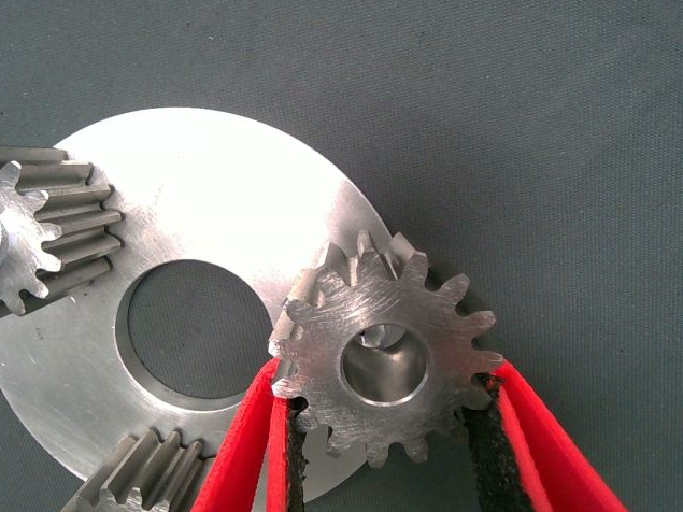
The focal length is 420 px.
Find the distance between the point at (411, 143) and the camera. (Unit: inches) Roughly 4.7 inches from the viewpoint.
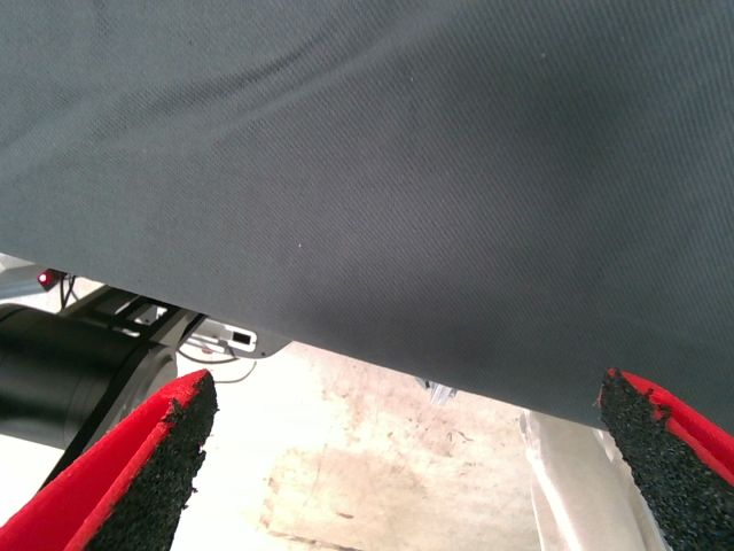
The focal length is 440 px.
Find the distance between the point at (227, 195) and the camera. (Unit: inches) Roughly 4.9 inches from the viewpoint.
